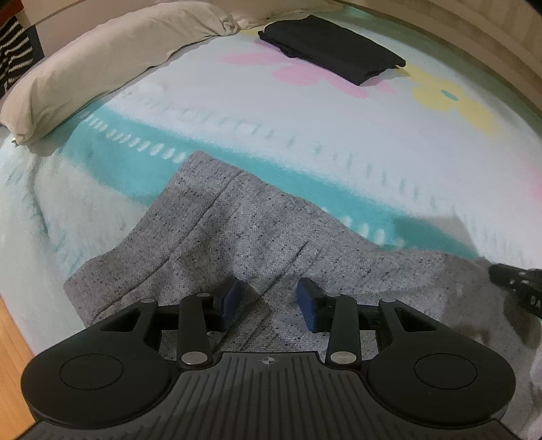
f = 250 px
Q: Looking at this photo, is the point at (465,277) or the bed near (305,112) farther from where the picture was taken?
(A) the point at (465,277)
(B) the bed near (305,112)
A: (B)
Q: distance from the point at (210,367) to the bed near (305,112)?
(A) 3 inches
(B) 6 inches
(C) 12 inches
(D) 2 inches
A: (C)
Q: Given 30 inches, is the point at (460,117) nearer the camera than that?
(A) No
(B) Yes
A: (B)
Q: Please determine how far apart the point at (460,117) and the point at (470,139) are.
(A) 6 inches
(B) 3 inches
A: (B)
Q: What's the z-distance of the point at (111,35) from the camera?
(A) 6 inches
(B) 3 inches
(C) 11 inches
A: (C)
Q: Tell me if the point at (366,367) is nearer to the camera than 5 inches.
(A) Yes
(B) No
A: (A)
